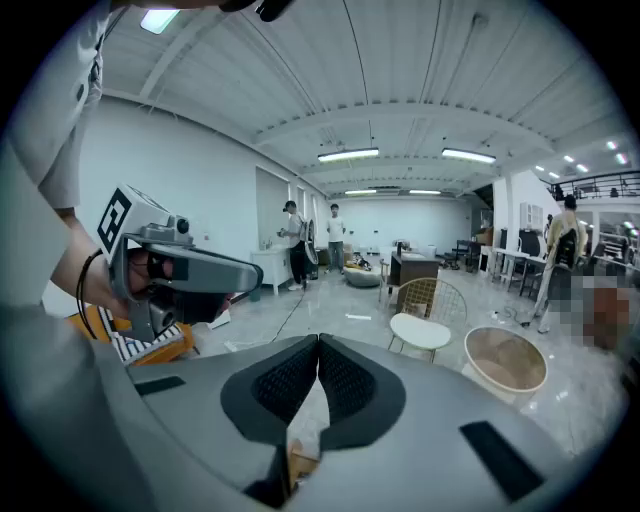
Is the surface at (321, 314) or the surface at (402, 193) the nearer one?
the surface at (321, 314)
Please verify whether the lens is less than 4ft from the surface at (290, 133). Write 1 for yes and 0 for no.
0
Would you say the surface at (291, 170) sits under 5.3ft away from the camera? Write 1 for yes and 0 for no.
0
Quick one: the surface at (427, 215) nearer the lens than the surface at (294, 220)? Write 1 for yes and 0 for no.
0
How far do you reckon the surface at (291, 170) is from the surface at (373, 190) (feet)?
approx. 10ft
